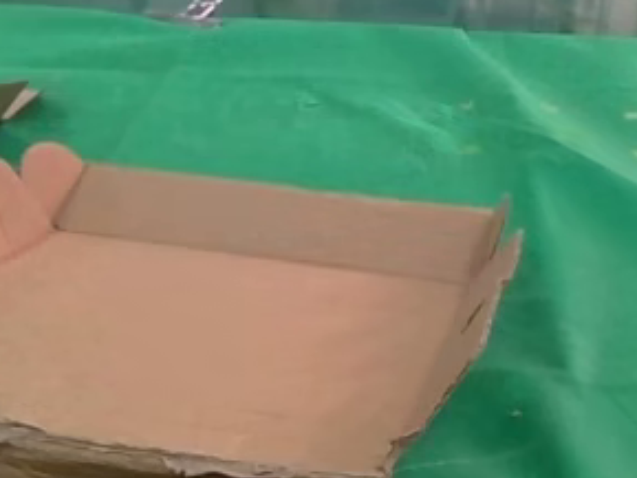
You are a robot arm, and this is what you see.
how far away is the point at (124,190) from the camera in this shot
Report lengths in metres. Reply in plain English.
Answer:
It's 0.480 m away.
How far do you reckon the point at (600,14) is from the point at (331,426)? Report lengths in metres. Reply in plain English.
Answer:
Straight line: 2.513 m.
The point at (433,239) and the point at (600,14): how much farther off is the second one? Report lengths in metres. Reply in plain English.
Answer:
The point at (600,14) is farther by 2.113 m.
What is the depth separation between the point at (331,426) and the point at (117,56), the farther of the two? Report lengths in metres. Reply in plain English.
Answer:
0.381 m farther.
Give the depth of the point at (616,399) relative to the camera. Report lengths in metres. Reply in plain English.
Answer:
Somewhere near 0.343 m.
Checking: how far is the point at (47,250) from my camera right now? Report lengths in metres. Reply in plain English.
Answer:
0.445 m from the camera.
